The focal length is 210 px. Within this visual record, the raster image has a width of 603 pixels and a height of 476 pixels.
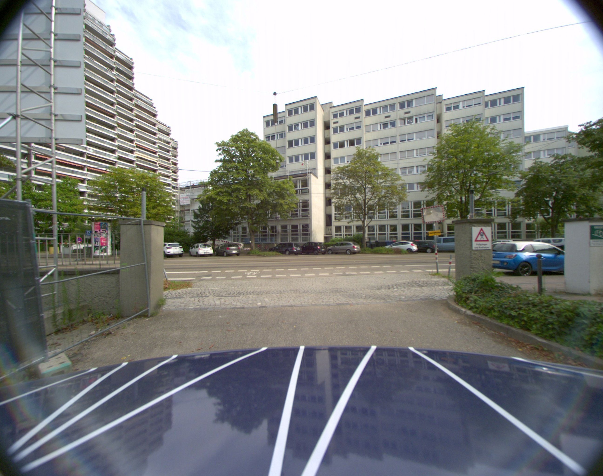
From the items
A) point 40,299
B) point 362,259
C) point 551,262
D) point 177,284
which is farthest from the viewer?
point 362,259

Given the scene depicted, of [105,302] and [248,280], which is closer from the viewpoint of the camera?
[105,302]

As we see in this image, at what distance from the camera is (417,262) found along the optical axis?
14994 millimetres

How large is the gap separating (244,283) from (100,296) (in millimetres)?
5448

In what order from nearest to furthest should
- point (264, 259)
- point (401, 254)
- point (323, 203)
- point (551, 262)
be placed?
point (551, 262) < point (264, 259) < point (401, 254) < point (323, 203)

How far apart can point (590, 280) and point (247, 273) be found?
12.0m

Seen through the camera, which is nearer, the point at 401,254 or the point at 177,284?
the point at 177,284

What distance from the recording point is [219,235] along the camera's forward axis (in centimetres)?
2800

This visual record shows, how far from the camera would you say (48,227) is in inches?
105

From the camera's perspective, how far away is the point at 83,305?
412 centimetres

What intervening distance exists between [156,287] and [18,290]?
2265 mm

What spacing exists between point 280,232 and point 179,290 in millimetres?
26381

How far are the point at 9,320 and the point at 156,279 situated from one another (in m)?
2.30

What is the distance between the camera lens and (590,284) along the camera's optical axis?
505 cm

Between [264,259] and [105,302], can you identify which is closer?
[105,302]

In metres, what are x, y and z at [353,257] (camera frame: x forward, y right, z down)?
(19.64, 4.76, 1.62)

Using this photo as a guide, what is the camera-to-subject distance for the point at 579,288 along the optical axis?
5.21 m

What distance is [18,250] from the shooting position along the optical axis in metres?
2.35

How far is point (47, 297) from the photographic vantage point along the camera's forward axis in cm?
260

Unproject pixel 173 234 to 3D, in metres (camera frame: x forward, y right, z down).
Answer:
(31.47, -19.22, -0.80)

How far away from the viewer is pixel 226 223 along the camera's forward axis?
81.6 feet

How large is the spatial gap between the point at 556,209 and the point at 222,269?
43.9m

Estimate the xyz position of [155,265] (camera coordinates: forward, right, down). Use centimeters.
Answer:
(448, -311, 53)
